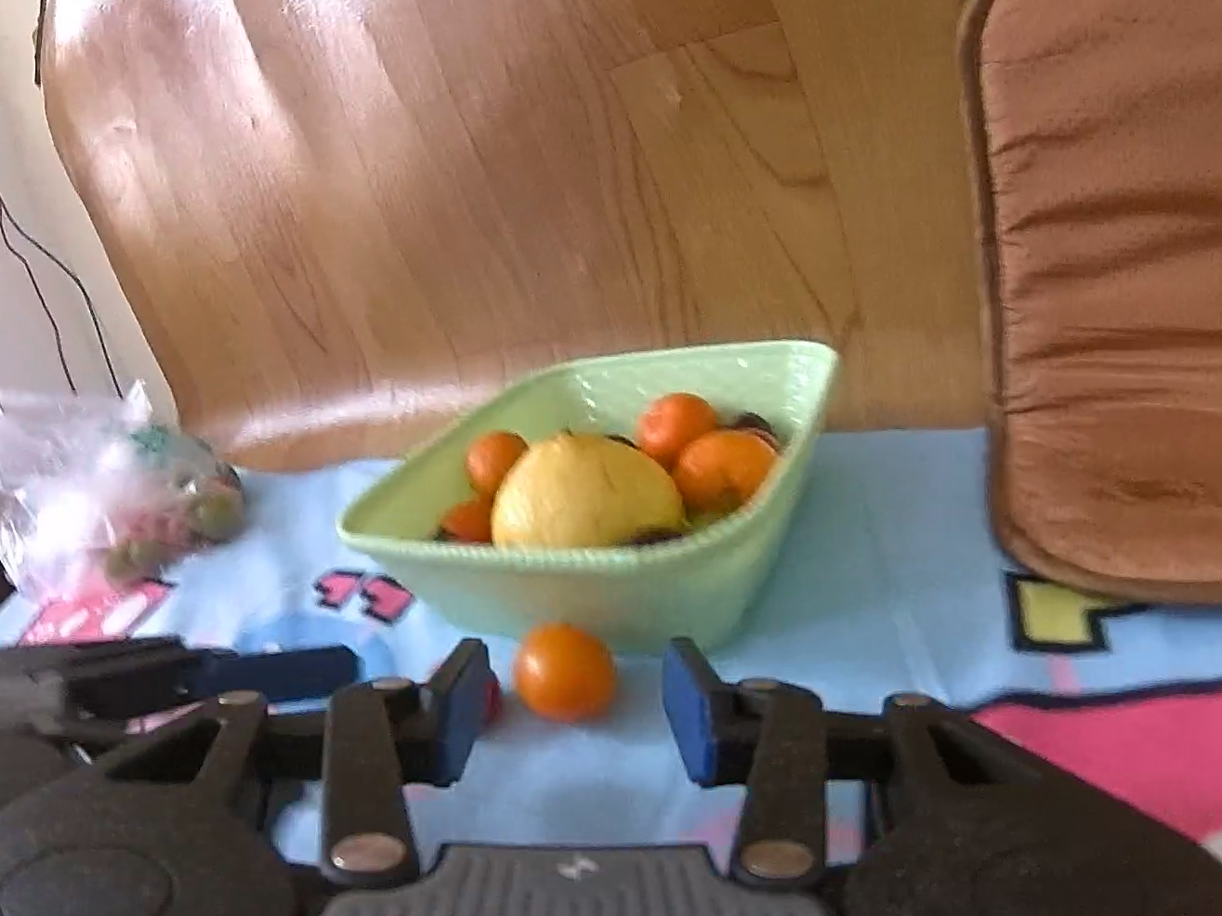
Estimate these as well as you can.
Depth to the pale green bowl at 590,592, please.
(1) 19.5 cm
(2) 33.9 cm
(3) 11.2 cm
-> (1) 19.5 cm
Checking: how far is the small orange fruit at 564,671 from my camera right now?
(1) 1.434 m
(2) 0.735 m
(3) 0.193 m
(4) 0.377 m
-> (3) 0.193 m
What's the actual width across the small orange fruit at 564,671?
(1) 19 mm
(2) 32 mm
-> (2) 32 mm
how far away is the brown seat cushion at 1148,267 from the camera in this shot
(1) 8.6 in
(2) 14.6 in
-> (1) 8.6 in
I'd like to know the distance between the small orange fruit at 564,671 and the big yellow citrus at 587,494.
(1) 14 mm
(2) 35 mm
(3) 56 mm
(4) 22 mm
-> (3) 56 mm
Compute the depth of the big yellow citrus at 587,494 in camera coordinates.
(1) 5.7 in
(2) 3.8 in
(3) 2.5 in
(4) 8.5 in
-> (4) 8.5 in
